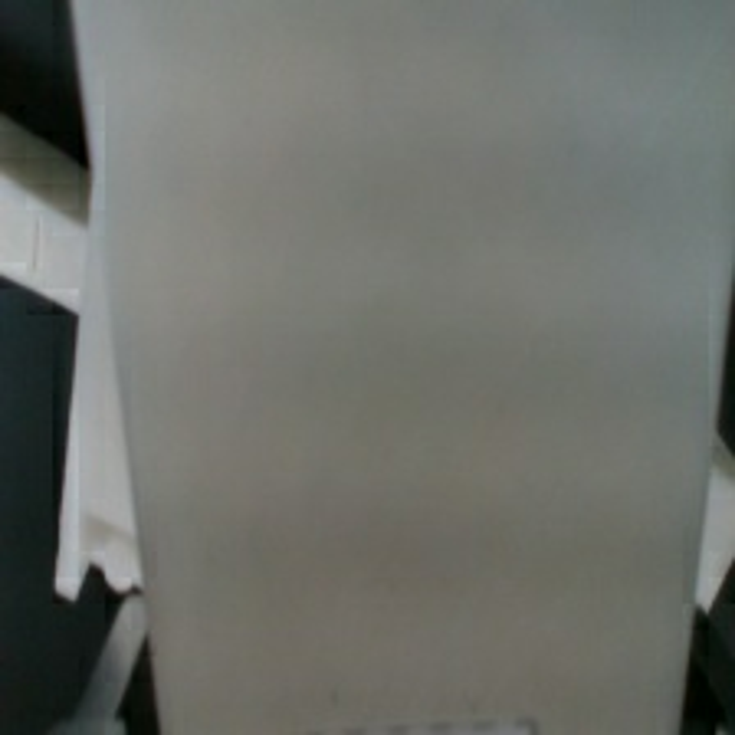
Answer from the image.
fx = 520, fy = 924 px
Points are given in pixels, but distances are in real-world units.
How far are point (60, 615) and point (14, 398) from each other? Around 6.8 centimeters
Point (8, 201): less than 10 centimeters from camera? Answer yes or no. No
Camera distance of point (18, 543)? Around 25.4 centimeters
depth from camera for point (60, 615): Around 26.0 centimeters
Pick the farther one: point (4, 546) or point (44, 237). Point (4, 546)
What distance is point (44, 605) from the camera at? Around 26.0 centimeters
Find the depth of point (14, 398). Around 23.4 centimeters
